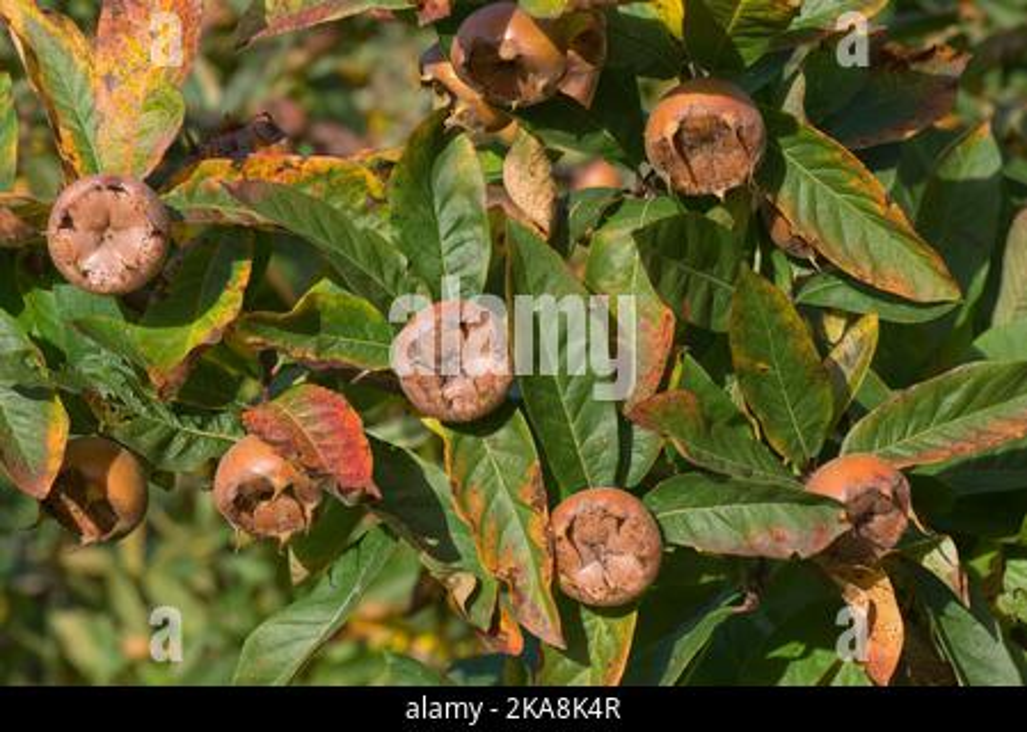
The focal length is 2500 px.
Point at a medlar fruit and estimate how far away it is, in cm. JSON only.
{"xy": [108, 234], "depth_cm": 82.8}
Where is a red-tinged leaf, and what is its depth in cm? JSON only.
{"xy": [508, 515], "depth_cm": 83.1}
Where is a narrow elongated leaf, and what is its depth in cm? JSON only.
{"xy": [552, 376], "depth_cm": 83.5}
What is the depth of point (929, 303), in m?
0.867
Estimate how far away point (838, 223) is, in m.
0.861
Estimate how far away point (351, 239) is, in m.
0.840
